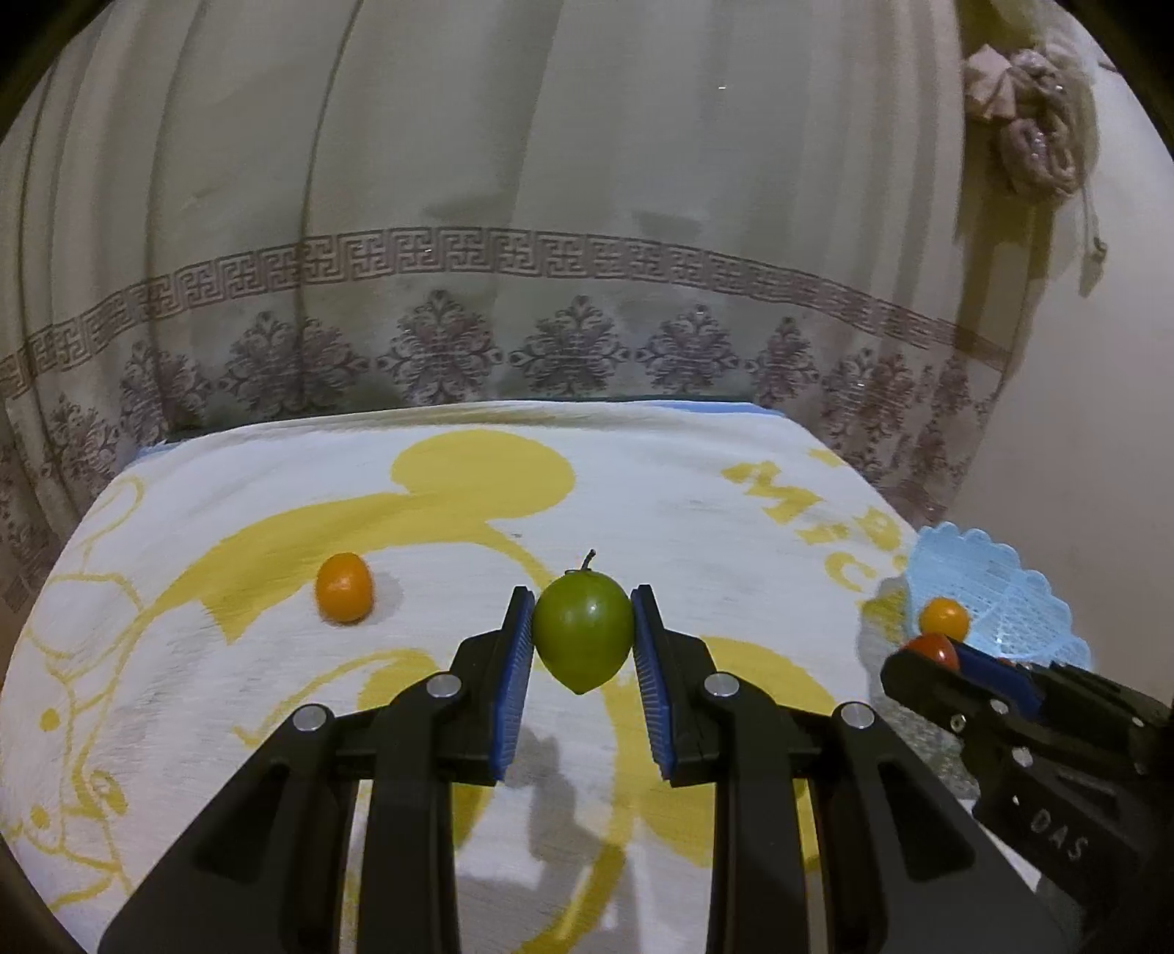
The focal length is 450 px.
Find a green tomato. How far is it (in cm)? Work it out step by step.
Pixel: (585, 624)
Edge pixels: (550, 584), (618, 670)
Apparent size = √((618 − 550)² + (670 − 584)²) = 110 px
Physical size ≈ 2.9 cm
Depth = focal length × physical size ÷ apparent size = 450 × 2.9 ÷ 110 = 11.9 cm
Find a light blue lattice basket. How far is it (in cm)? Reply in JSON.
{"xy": [947, 571], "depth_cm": 27.1}
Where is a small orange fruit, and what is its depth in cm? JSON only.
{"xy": [344, 591], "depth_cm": 22.4}
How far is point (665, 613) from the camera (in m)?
0.270
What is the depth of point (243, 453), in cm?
33.2
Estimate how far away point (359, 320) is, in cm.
40.5
